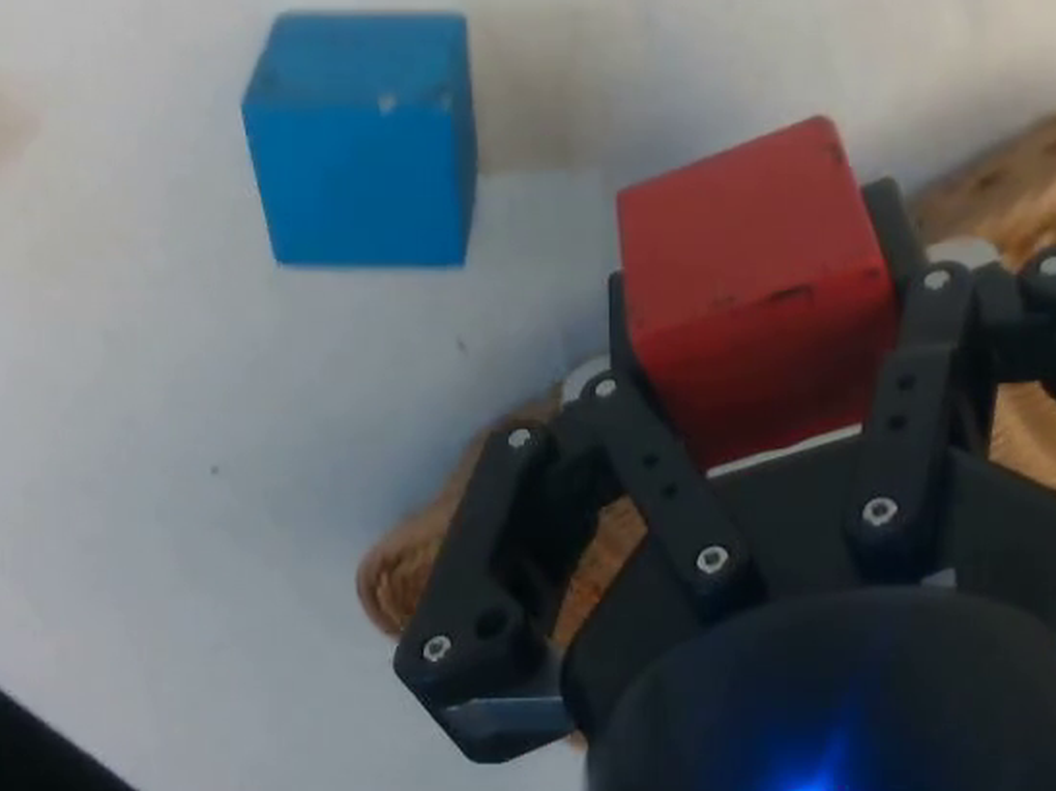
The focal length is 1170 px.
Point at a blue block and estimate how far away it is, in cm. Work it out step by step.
Location: (358, 99)
Edge pixels: (358, 16), (358, 265)
Size in pixels = 265 - 16 = 249 px
Physical size ~ 6.4 cm
Distance = focal length * physical size / size in pixels = 1170 * 6.4 / 249 = 30.1 cm
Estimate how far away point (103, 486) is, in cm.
44.5
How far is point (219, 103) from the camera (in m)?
0.331
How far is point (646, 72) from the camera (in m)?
0.324
